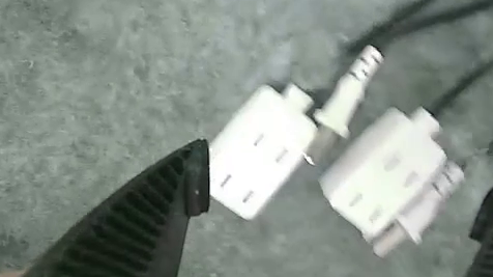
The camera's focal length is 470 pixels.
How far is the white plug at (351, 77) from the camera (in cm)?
20.4
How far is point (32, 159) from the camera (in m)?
0.201
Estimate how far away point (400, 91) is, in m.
0.204
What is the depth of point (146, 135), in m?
0.201
